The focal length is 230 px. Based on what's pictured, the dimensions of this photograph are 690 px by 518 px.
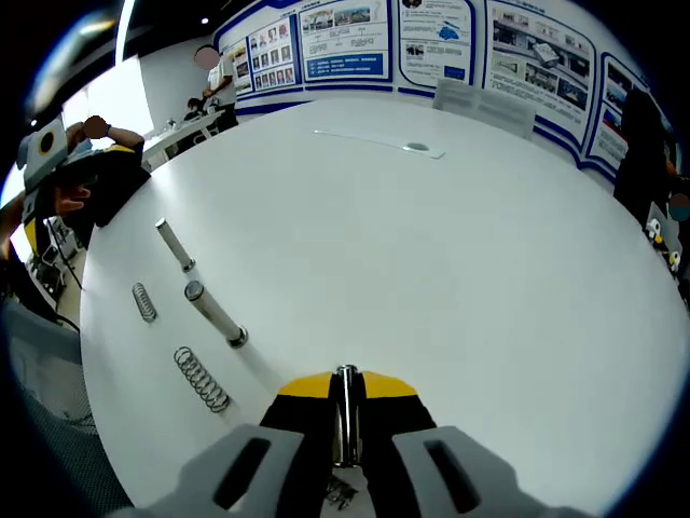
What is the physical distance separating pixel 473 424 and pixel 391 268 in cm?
12.7

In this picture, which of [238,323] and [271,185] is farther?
[271,185]

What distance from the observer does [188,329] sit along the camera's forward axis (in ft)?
0.463

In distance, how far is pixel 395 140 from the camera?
379 mm

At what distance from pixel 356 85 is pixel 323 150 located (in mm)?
2257

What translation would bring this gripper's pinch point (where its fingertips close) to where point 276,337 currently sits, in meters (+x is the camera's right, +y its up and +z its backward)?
(-0.052, 0.016, -0.014)

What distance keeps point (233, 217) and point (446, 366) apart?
0.252 m

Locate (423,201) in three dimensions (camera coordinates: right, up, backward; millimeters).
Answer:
(82, 72, -235)

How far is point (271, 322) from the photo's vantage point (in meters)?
0.147

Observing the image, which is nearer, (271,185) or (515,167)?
(271,185)

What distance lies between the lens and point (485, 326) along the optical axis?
0.135 meters

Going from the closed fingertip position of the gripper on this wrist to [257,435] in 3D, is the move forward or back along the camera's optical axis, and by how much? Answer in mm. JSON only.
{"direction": "back", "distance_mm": 75}

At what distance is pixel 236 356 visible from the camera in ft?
0.424

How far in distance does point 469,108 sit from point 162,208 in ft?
3.365

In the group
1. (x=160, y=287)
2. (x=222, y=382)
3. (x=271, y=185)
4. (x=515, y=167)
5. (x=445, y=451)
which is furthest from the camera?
(x=515, y=167)

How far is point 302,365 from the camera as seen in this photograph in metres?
0.126

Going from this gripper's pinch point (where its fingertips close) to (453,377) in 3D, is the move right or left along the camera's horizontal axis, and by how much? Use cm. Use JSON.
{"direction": "right", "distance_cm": 5.9}

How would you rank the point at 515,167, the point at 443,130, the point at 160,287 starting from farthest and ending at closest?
1. the point at 443,130
2. the point at 515,167
3. the point at 160,287

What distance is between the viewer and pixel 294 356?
130 mm

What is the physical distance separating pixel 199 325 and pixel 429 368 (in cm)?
16.5

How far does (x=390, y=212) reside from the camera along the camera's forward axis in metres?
0.222

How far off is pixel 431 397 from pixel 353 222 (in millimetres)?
161

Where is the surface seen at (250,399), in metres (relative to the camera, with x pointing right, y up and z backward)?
(-0.059, -0.080, -0.111)

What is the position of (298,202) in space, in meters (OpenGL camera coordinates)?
(-0.056, 0.071, -0.241)

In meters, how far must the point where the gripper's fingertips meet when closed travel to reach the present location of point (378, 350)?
0.019

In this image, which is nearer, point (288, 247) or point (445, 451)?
point (445, 451)

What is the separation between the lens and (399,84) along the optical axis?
1.590 meters
